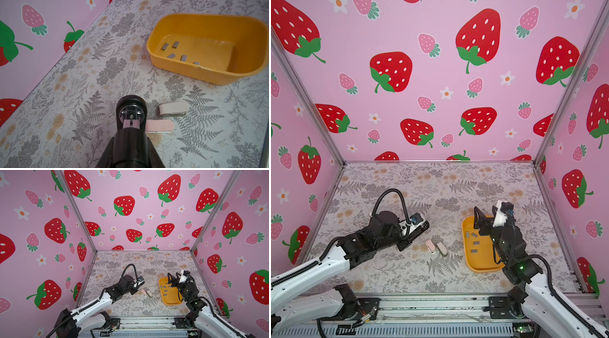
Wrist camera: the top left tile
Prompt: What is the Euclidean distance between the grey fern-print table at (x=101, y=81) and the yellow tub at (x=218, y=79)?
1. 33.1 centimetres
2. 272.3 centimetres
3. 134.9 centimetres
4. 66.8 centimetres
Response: 1

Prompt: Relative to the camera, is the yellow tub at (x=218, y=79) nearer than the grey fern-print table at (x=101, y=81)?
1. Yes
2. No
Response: 1

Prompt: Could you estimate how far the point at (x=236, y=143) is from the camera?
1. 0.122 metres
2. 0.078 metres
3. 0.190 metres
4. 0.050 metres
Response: 3

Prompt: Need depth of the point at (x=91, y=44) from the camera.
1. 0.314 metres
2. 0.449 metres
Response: 2

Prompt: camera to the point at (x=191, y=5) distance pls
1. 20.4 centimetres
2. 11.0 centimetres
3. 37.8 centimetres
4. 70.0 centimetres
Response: 3

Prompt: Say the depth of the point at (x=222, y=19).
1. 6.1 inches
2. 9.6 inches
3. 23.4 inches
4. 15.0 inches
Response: 2

